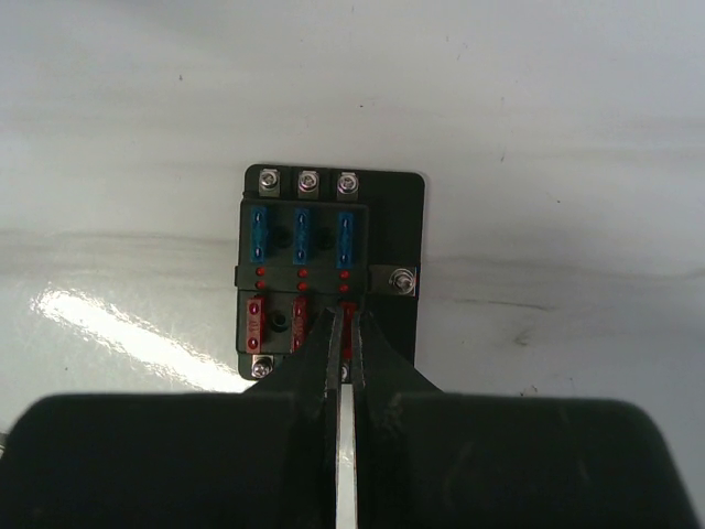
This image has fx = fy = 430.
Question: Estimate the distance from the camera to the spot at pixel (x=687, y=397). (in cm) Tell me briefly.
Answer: It's 18.4 centimeters away.

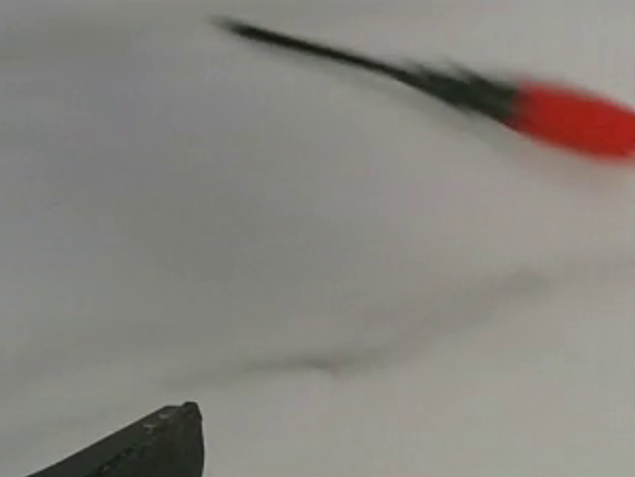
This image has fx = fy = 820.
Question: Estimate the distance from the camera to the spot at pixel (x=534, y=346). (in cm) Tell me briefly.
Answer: It's 29.3 centimeters away.

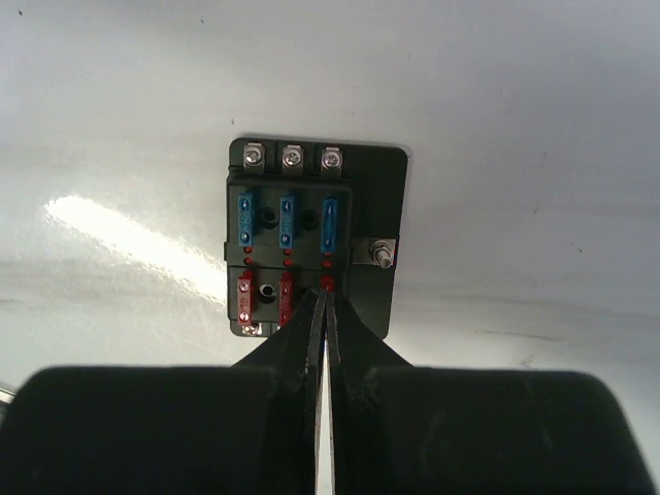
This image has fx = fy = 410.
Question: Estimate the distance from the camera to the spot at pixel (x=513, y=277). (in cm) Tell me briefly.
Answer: It's 18.0 centimeters away.

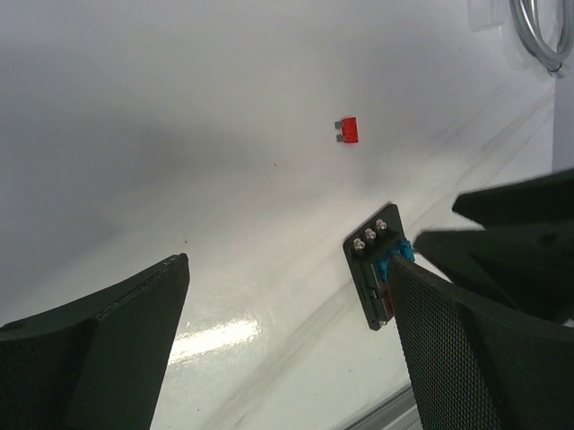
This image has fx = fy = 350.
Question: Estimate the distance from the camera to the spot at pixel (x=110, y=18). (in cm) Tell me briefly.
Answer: It's 15.6 centimeters away.

